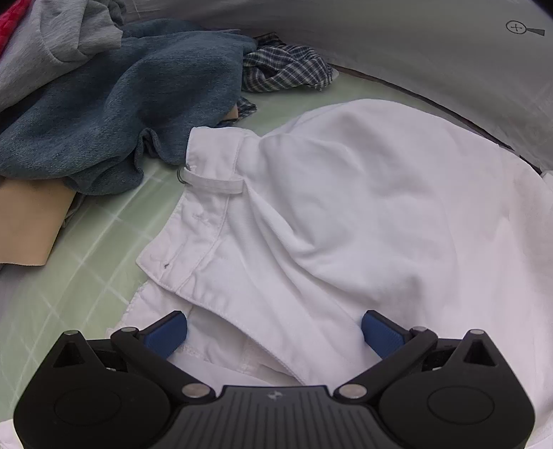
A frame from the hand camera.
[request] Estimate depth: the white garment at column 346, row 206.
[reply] 6.0 in.
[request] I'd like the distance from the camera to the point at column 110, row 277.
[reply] Roughly 6.3 in from the viewpoint.
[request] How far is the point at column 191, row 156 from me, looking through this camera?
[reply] The depth is 7.1 in.
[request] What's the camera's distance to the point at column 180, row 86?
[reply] I'd estimate 7.8 in.
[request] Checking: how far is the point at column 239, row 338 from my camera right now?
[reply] That's 5.1 in.
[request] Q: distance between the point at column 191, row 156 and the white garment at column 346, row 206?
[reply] Best guess: 4.4 in.
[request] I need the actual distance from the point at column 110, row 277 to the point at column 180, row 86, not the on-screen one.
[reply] Estimated: 6.6 in.
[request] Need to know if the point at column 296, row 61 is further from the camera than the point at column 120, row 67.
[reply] Yes
